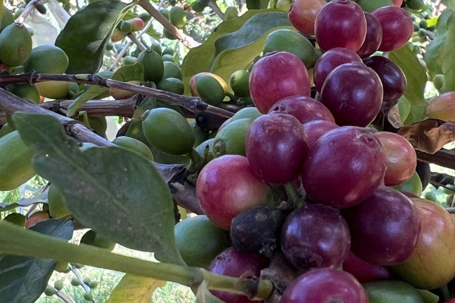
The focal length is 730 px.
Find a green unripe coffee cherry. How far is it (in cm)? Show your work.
Pixel: (167, 130)
Edge pixels: (143, 114), (192, 148)
Span in the image = √((192 - 143)² + (148 - 114)²) = 60 px
Physical span ≈ 1.6 cm
Depth = focal length × physical span / span in the image = 730 × 1.6 / 60 = 19.5 cm
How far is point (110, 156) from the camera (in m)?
0.156
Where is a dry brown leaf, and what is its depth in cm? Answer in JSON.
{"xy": [431, 134], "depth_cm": 20.8}
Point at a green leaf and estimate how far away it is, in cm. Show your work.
Pixel: (105, 188)
Edge pixels: (13, 116), (182, 261)
Span in the image = √((182 - 13)² + (261 - 116)²) = 223 px
Physical span ≈ 4.7 cm
Depth = focal length × physical span / span in the image = 730 × 4.7 / 223 = 15.4 cm
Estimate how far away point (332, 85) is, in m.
0.182
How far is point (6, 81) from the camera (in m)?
0.251
